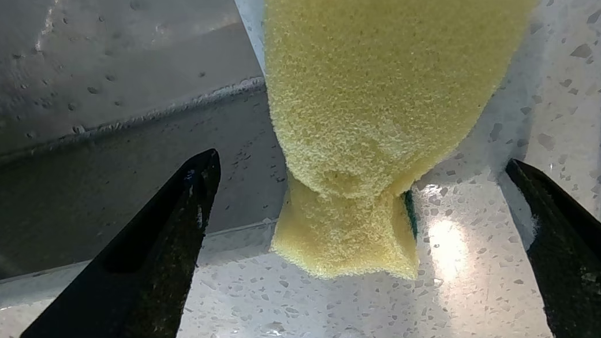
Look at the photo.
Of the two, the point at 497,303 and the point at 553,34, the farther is the point at 497,303.
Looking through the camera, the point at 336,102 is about 88 millimetres away.
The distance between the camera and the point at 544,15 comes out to 89 millimetres.
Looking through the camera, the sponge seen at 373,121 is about 88 millimetres away.
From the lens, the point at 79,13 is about 327 millimetres away.
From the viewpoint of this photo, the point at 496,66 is 82 millimetres away.
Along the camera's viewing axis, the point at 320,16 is 82 millimetres out.
